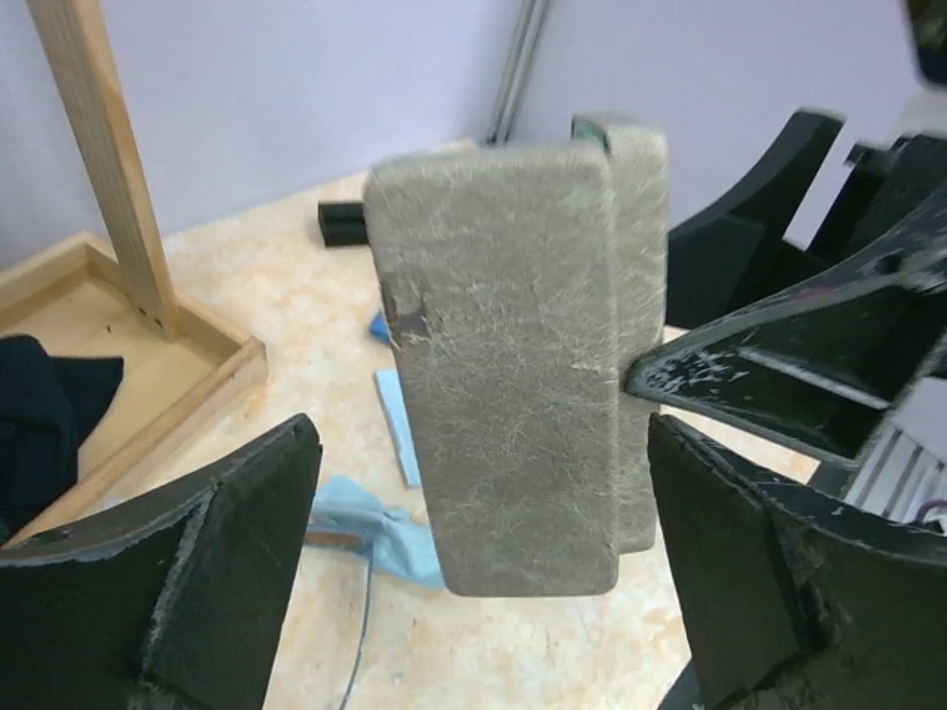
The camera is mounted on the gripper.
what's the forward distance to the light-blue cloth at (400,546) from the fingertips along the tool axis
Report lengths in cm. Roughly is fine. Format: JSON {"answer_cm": 11}
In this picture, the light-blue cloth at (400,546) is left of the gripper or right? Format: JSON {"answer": "left"}
